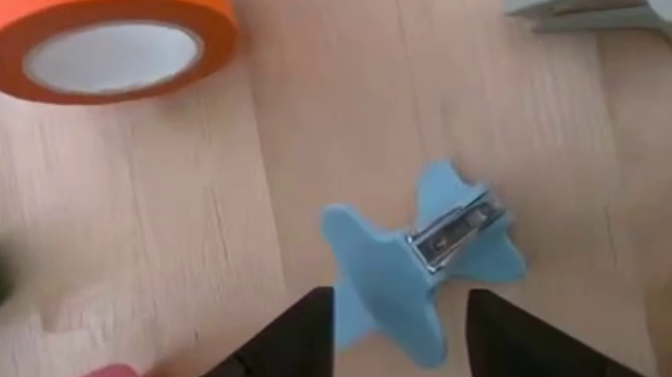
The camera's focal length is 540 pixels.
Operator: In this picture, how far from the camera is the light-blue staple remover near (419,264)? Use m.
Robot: 0.11 metres
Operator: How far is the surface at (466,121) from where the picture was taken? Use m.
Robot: 0.14 metres
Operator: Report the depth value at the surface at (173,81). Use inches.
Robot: 6 inches
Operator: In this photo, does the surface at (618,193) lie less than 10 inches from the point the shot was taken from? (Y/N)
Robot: Y
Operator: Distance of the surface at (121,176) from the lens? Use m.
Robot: 0.17 metres
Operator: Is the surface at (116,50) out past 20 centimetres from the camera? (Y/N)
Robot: N
